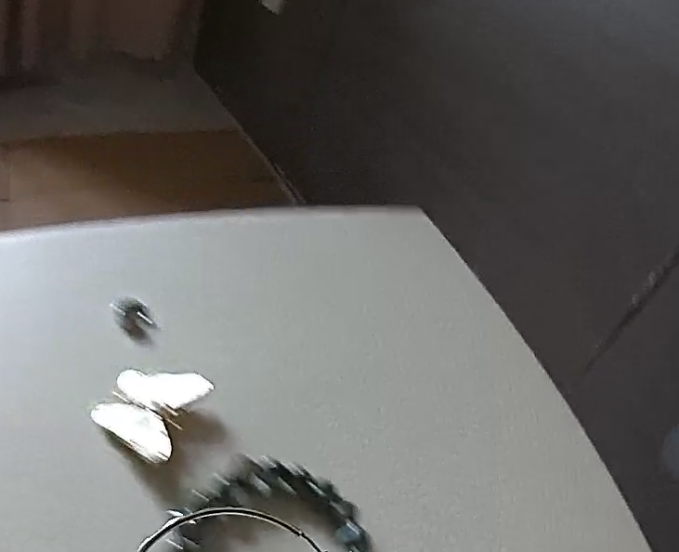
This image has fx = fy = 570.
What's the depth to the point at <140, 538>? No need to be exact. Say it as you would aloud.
Fifteen centimetres.
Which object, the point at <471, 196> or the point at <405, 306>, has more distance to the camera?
The point at <471, 196>.
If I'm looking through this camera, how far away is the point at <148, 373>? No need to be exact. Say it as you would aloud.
Twenty centimetres.
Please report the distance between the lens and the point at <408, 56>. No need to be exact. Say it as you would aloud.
Eighty-five centimetres.
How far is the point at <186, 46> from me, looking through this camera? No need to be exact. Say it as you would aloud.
One hundred fifty-two centimetres.
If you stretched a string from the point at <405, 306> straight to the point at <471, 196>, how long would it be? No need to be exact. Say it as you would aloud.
Fifty-three centimetres.
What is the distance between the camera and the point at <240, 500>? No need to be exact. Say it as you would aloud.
Seventeen centimetres.
